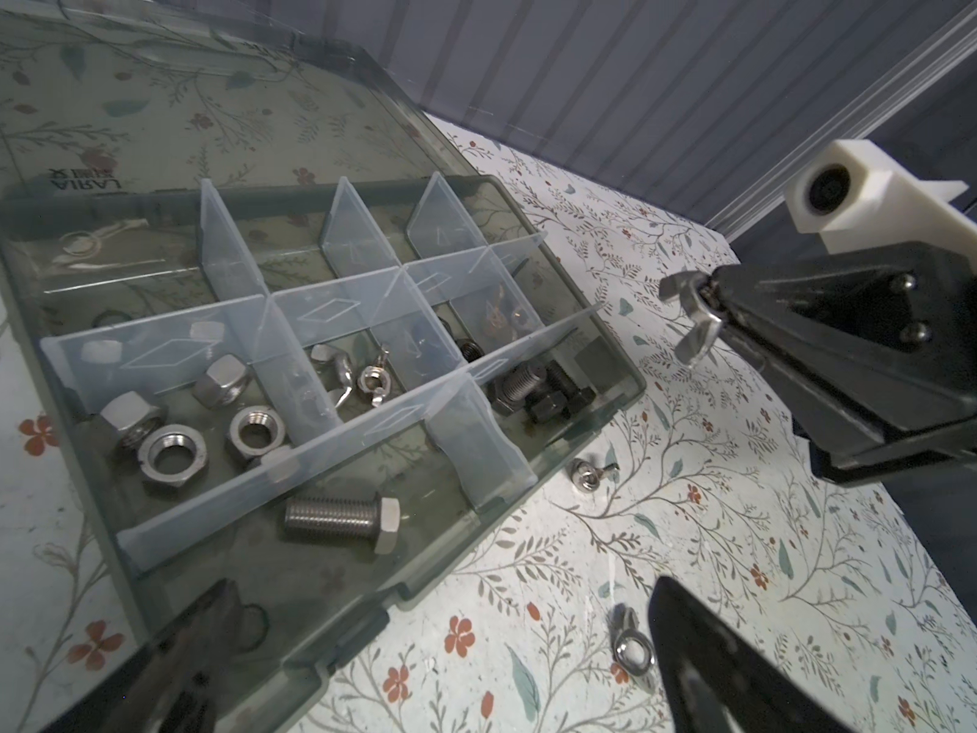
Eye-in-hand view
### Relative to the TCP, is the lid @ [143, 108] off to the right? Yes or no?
No

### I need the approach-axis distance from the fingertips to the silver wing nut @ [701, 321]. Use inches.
Approximately 3.2in

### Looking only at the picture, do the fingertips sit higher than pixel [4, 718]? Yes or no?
Yes

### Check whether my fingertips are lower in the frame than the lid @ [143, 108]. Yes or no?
Yes

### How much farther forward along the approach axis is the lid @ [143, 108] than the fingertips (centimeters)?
Approximately 23.9cm

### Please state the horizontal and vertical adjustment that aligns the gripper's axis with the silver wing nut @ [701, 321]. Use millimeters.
96mm to the right, 33mm up

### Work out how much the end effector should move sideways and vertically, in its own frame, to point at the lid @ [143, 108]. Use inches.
7.5in to the left, 4.2in up

